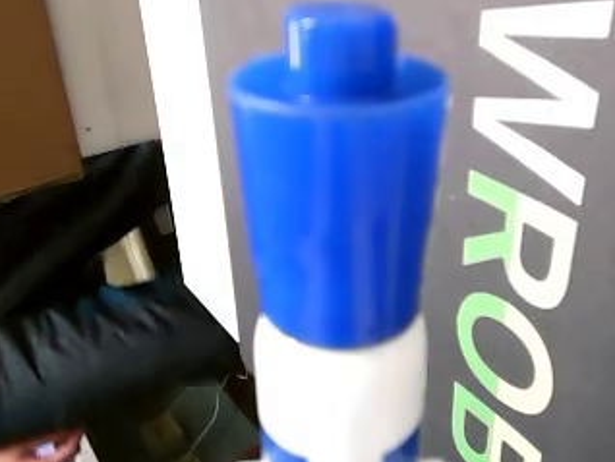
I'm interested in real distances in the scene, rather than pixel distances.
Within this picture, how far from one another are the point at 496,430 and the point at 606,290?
3.18 inches

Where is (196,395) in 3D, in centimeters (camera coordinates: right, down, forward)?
(-42.5, 63.2, 270.9)

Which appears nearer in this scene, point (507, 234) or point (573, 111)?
point (573, 111)

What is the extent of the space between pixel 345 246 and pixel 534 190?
0.119 m

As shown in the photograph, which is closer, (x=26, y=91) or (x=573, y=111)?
(x=573, y=111)

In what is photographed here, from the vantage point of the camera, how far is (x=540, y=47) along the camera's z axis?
15.9 centimetres

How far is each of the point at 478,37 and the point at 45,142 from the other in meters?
0.673

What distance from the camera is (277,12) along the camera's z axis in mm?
259

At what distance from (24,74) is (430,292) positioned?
613 mm

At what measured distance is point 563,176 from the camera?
0.544 feet

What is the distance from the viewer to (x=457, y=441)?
25.1 cm

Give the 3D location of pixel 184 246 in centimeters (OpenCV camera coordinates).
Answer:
(-8.1, 1.0, 45.6)

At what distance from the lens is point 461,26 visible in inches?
7.03

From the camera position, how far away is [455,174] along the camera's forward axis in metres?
0.201

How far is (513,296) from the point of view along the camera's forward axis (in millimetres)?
198

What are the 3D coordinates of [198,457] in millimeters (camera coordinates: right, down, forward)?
(-374, 783, 2455)

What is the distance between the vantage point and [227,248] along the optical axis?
38.7 centimetres

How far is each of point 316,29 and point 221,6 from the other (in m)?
0.251

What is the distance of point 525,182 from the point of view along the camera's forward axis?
0.178 meters

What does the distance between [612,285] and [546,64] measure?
2.28 inches

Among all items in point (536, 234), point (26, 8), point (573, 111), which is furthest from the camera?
point (26, 8)

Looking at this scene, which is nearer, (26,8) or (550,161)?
(550,161)

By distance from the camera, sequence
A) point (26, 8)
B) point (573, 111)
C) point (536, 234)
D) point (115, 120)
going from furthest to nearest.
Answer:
point (115, 120) > point (26, 8) > point (536, 234) > point (573, 111)
